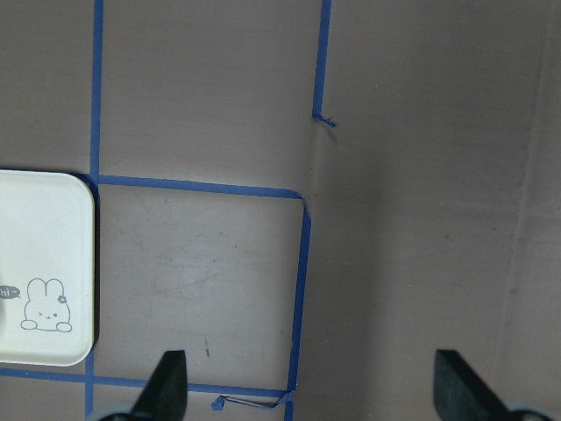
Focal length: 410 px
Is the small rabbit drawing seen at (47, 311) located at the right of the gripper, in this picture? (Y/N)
N

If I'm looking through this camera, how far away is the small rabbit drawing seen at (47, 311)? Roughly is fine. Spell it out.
Nineteen inches

